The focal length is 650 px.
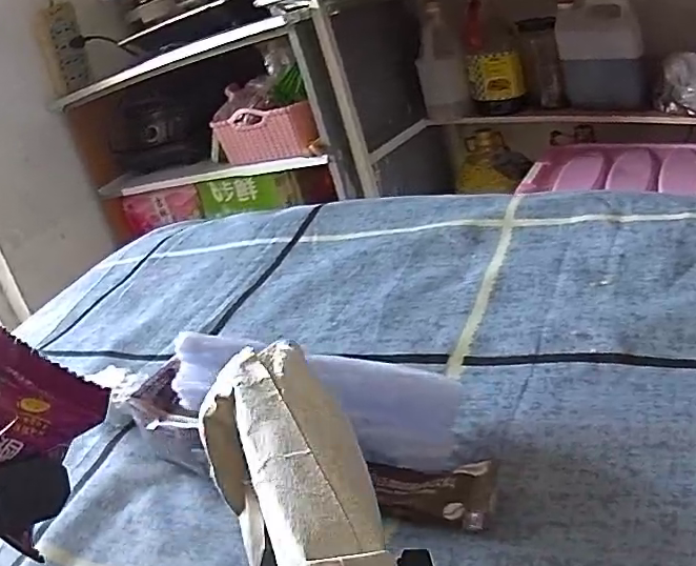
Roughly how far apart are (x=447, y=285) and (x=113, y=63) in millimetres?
1384

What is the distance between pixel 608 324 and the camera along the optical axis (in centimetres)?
29.3

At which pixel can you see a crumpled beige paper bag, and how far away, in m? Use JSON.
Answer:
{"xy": [297, 462], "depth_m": 0.113}

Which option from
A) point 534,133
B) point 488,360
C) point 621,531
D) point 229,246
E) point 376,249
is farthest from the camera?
point 534,133

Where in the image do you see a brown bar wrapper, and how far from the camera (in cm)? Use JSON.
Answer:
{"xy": [438, 493], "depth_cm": 21.6}

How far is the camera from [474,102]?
4.184 ft

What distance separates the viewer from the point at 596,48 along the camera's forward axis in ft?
3.54

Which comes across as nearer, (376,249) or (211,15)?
(376,249)

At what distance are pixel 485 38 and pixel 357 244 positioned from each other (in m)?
0.89

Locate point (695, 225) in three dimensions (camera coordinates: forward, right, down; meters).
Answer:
(0.362, 0.214, -0.044)

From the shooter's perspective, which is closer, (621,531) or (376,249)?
(621,531)

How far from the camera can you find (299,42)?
1040 millimetres

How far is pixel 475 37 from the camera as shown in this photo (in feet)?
3.87

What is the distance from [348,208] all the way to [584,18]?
2.700 ft

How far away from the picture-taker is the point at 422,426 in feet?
0.76

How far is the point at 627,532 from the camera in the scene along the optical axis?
187 millimetres

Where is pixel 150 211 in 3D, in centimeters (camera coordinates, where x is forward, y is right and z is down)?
(150.6, -46.8, -18.2)

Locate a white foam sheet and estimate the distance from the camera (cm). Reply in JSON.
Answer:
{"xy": [375, 399], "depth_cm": 23.4}

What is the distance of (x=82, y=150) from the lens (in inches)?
57.33

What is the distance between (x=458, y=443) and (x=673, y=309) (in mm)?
133
